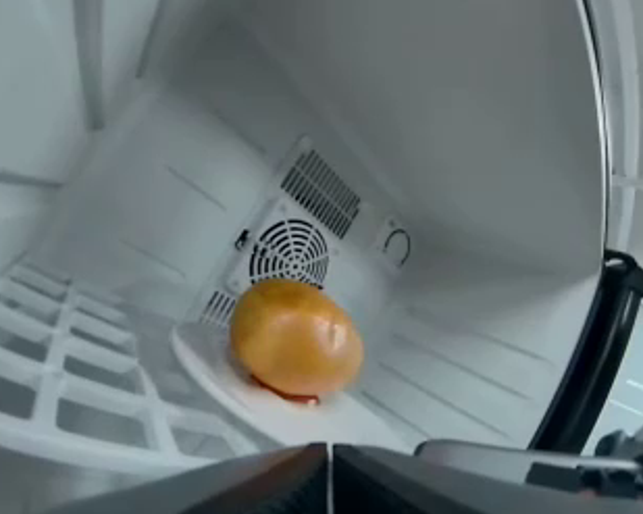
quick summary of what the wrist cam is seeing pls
A tilted view into a white, fridge-like compartment with a rounded yellow-orange object sitting in front of a vented back panel, a white grid rack at left and dark gripper fingers at the bottom.
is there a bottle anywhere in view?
No, no bottle visible.
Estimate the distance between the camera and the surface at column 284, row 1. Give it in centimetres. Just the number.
18
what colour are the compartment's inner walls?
White to light grey.
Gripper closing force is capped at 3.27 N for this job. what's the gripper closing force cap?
3.27 N
